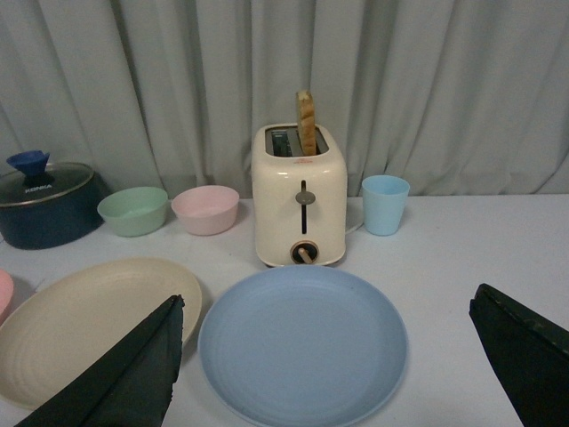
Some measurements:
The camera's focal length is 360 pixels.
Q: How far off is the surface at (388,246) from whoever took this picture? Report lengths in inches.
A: 22.6 inches
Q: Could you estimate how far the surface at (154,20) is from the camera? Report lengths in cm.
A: 54.2 centimeters
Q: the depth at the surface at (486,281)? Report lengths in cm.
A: 49.8 centimeters
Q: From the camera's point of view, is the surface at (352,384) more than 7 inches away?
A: Yes
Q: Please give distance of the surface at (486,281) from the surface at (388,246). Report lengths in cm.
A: 14.7 centimeters
